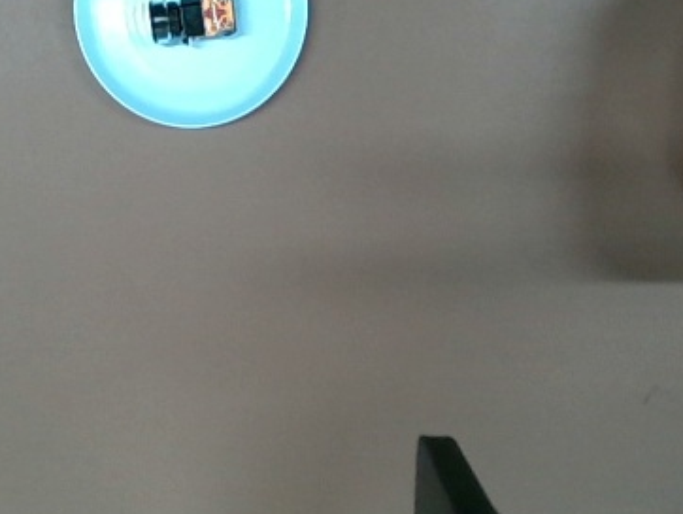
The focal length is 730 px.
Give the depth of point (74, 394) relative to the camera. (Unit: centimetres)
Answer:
Around 64.3 centimetres.
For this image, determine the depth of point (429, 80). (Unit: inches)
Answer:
Around 24.2 inches.
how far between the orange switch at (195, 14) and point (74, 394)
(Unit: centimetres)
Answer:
Around 35.0 centimetres.
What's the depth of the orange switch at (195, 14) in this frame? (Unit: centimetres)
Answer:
Around 55.2 centimetres.
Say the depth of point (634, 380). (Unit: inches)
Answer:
Around 27.8 inches.
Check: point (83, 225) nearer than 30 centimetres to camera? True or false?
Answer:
False.
